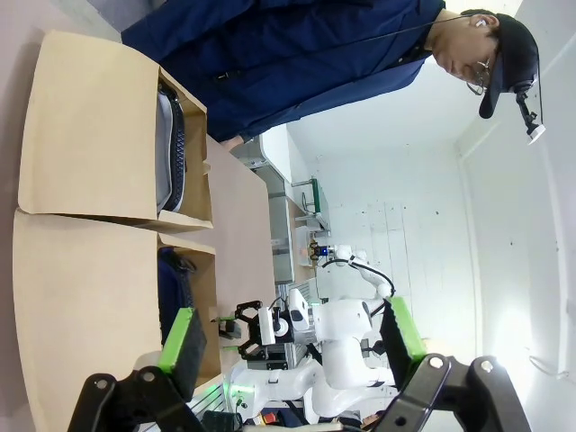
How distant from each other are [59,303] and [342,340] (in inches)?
23.49

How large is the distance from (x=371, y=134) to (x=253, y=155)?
2260 millimetres

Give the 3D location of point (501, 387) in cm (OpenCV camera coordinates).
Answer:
(6.4, 5.0, 7.4)

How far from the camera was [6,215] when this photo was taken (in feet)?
0.821

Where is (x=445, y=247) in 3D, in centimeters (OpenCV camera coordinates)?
(183.0, 31.4, 347.4)

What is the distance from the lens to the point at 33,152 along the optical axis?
0.252 m

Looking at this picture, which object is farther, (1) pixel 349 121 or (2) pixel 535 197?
(1) pixel 349 121

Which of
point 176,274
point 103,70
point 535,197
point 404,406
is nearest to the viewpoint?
point 404,406

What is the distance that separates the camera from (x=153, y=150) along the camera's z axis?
0.410 m

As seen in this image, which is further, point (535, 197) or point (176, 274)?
point (535, 197)

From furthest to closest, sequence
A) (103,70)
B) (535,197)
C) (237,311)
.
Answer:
(535,197) > (237,311) > (103,70)

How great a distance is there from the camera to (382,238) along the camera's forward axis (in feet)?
11.969

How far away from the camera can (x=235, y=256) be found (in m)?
0.883

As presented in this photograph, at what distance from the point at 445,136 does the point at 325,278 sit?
2.150 m

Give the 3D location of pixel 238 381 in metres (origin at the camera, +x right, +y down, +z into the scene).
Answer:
(-0.169, 0.556, 1.031)

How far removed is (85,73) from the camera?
303mm

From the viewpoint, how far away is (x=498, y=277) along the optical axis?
111.13 inches

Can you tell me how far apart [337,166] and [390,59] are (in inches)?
126.72

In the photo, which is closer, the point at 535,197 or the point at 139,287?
the point at 139,287

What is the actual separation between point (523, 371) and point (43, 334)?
330.4 centimetres

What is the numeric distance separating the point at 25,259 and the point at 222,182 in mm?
642

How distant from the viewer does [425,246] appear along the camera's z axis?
353.0 cm

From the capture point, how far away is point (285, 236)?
2047 millimetres
